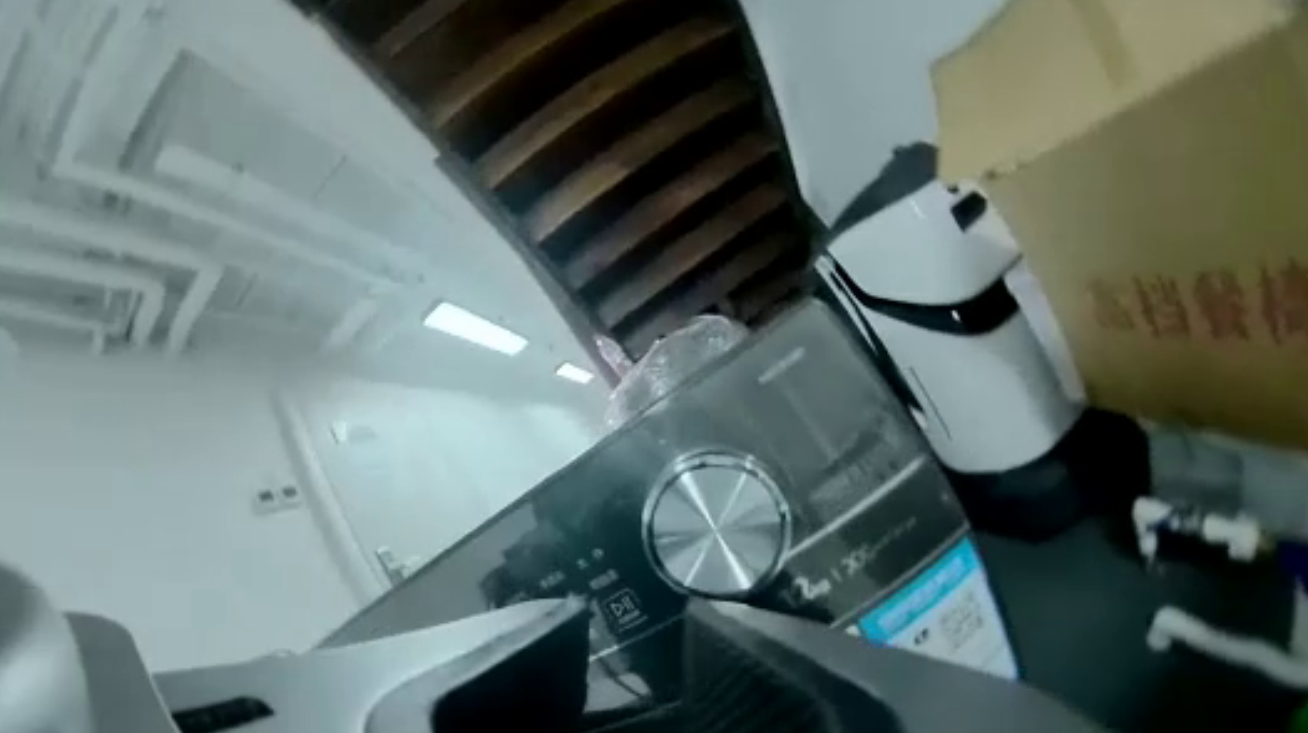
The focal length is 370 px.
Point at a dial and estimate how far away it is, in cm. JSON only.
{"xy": [714, 525], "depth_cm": 15.2}
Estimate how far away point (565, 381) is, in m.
4.99
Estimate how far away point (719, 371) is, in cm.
17.2
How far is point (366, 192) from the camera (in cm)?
136.3
